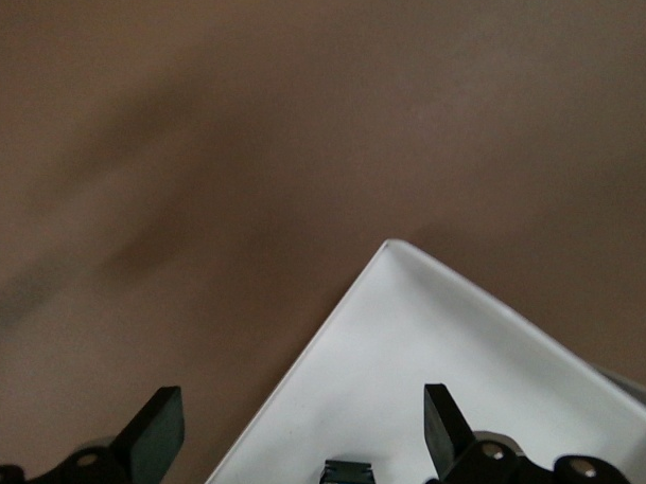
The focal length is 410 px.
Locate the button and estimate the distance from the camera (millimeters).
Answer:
(346, 479), 274 millimeters

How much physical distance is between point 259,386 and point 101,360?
5.57 inches

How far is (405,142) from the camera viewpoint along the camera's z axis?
35.8 centimetres

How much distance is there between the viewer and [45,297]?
14.30 inches

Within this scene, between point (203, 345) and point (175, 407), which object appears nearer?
point (175, 407)

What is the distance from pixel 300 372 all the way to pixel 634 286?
305 millimetres

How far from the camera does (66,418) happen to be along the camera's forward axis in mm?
363

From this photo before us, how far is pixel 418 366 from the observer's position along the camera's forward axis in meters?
0.285

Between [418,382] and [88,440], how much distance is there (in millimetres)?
292

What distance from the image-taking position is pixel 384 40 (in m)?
0.358

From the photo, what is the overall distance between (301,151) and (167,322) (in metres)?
0.190

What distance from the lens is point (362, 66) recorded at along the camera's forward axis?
0.358 metres

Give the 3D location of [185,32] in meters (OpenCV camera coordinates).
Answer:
(-0.121, -0.185, 0.361)

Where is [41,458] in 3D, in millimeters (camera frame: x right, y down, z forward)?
(-246, 189, 360)

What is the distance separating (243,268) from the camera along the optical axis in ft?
1.175

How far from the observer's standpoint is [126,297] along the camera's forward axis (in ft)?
1.184

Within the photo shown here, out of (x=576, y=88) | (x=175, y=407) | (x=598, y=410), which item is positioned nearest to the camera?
(x=175, y=407)

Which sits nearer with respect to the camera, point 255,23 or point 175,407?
point 175,407
